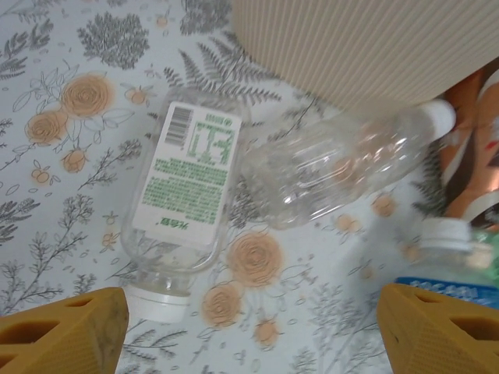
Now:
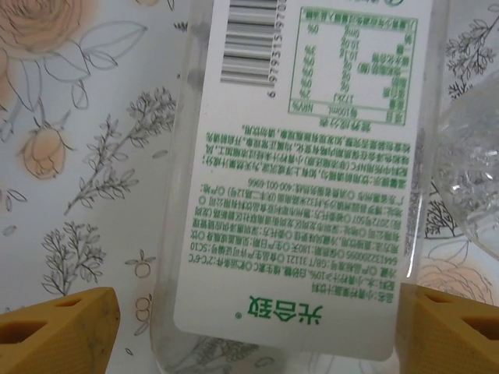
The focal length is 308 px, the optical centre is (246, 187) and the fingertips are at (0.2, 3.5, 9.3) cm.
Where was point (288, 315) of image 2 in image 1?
[175, 225]
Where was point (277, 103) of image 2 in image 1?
[183, 151]
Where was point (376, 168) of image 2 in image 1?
[214, 178]
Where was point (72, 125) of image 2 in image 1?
[90, 150]
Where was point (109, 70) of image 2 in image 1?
[114, 128]
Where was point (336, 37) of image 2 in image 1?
[207, 133]
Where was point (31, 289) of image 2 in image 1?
[52, 224]
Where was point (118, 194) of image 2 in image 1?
[106, 183]
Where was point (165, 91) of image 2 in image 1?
[138, 141]
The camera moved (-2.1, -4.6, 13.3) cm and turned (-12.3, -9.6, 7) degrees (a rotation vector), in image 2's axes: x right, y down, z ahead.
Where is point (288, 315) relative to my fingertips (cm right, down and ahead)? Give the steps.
Match in image 1: (175, 225)
Lens distortion: small
With the camera's turn undone = (175, 225) rotated by (12.3, 9.6, -7) degrees = (229, 164)
Shift in y = 164 − 315 = -151 px
Pixels from centre = 164 − 187 = -23 px
Depth = (focal length × move down − pixels from centre × move ahead) / shift = (308 × (-4.6) − (-23) × 13.3) / (-151) = (-1416.8 − (-305.9)) / (-151) = -1110.9 / (-151) = 7.4 cm
Right of the camera = (x − centre x) × depth / focal length = (288 − 246) × 7.4 / 308 = 1.0 cm
Down from the camera = (y − centre y) × depth / focal length = (315 − 187) × 7.4 / 308 = 3.1 cm
Offset = (right, down, depth) − fingertips = (1.0, 3.1, 7.4) − (0.2, 3.5, 9.3) = (0.8, -0.4, -1.9) cm
If I closed now, would that point be between the fingertips? maybe
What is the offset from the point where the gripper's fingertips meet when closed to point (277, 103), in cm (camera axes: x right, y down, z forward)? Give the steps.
Match in image 1: (183, 151)
Lens distortion: small
With the camera's turn undone = (183, 151) rotated by (12.3, 9.6, -7) degrees = (226, 88)
Shift in x = 226 − 277 = -51 px
Pixels from centre = 226 − 246 = -20 px
Depth = (focal length × move right − pixels from centre × move ahead) / shift = (308 × (-2.1) − (-20) × 13.3) / (-51) = (-646.8 − (-266)) / (-51) = -380.8 / (-51) = 7.5 cm
Right of the camera = (x − centre x) × depth / focal length = (277 − 246) × 7.5 / 308 = 0.8 cm
Down from the camera = (y − centre y) × depth / focal length = (103 − 187) × 7.5 / 308 = -2.0 cm
Offset = (right, down, depth) − fingertips = (0.8, -2.0, 7.5) − (0.2, 3.5, 9.3) = (0.6, -5.5, -1.8) cm
If I closed now, would that point be between the fingertips? no
